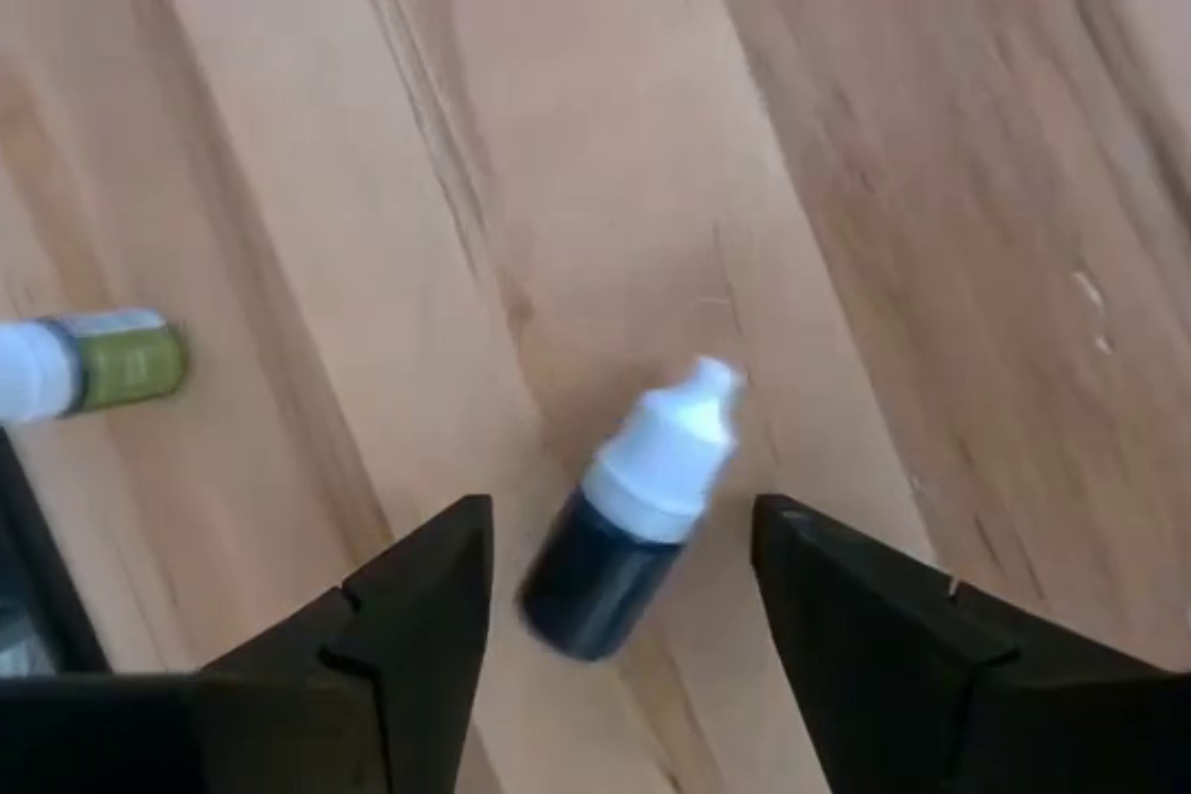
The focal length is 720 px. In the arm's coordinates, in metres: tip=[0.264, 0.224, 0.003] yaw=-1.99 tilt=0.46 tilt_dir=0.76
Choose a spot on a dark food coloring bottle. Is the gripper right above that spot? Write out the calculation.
Dark food coloring bottle: at (625, 526)
Going straight down, the gripper lands at: (630, 518)
Gap right in the image ≈ 0.001 m
Gap up in the image ≈ 0.002 m
Image right, in the arm's axes = (cos(yaw), sin(yaw)) = (cos(-1.99), sin(-1.99)) = (-0.407, -0.913)
Image up, in the arm's axes = (-sin(yaw), cos(yaw)) = (0.913, -0.407)
Move = gap right × image right + gap up × image up = 0.001 × (-0.407, -0.913) + 0.002 × (0.913, -0.407) = (0.001, -0.002) m
Goal = tip + move = (0.264, 0.224) + (0.001, -0.002) = (0.265, 0.222) m
Distance to move = √(0.001² + (-0.002)²) = 0.002 m
Lined up (within 0.02 m)? 0.002 < 0.02, so yes
